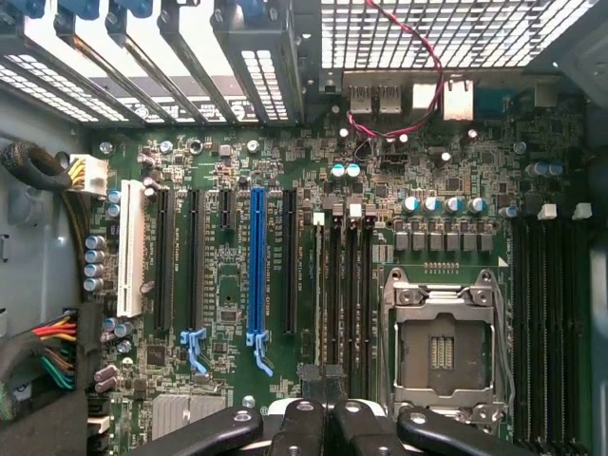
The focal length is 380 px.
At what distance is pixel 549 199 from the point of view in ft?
0.77

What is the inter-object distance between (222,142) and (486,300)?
0.20 meters

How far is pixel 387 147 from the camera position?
0.24m

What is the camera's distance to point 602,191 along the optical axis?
223mm

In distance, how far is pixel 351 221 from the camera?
230 mm

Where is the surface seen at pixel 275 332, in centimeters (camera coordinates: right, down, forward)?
(-1.8, 6.5, 24.1)

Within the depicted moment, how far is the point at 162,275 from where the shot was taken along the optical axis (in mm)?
237

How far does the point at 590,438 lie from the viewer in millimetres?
225

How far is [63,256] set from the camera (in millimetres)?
237

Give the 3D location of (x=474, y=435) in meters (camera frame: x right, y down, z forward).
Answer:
(0.038, 0.045, 0.082)

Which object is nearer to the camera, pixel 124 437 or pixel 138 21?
pixel 138 21

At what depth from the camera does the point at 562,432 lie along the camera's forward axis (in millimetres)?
226

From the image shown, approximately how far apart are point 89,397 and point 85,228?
11.2 cm

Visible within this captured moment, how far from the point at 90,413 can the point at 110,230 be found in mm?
119

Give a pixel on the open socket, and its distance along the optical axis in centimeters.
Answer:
[443,351], 23.3 centimeters

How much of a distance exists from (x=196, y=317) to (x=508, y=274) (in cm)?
19.9

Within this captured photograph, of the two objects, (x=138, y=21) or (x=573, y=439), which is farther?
(x=573, y=439)

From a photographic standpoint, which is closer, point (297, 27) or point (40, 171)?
point (297, 27)
